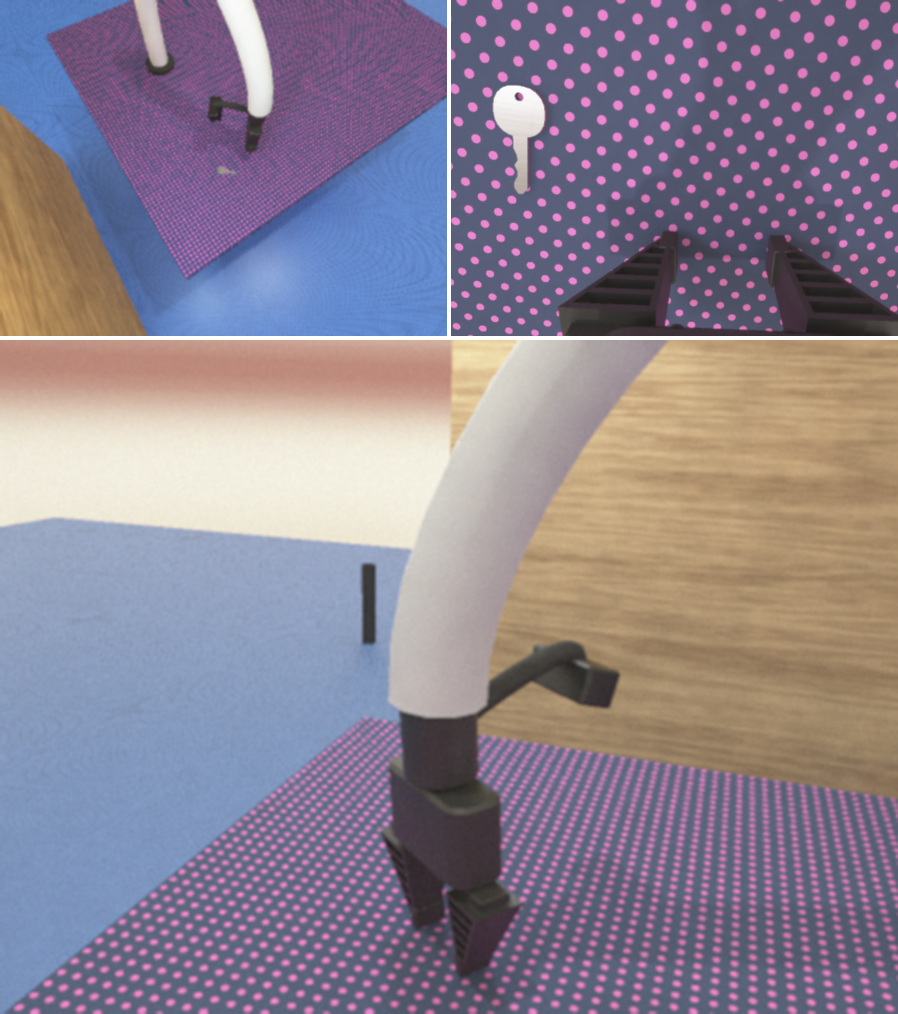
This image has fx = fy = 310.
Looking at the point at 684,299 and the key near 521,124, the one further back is the point at 684,299.
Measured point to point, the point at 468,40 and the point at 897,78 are 185 mm apart.
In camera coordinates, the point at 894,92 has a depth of 128 mm.
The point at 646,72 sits 136 mm from the camera.
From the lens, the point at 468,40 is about 140 mm away.
